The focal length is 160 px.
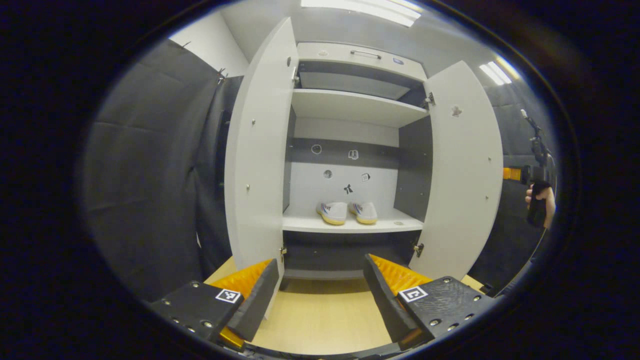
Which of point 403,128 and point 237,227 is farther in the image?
point 403,128

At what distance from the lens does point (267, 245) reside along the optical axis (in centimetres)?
30.1

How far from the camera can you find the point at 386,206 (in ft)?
2.39

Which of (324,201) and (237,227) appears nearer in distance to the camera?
(237,227)

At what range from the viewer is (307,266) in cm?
60.3

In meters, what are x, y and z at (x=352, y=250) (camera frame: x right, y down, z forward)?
(0.167, 0.399, 0.735)

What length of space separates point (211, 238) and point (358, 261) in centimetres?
103.8

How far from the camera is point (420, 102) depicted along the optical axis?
1.508ft

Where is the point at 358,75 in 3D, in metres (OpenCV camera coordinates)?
(0.147, -0.459, 0.468)

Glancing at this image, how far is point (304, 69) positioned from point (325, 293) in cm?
104.4

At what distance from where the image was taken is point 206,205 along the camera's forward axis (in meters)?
0.91

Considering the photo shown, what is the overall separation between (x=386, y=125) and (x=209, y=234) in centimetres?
138.3

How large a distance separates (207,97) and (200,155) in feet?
1.77

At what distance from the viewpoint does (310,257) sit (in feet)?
2.20

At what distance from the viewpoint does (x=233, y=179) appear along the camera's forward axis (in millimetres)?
166

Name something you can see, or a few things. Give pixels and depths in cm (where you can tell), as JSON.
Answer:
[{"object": "cabinet", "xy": [257, 160], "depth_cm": 23.5}, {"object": "top drawer", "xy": [360, 55]}]

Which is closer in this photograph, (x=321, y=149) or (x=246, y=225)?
(x=246, y=225)

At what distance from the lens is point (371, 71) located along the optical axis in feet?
1.37
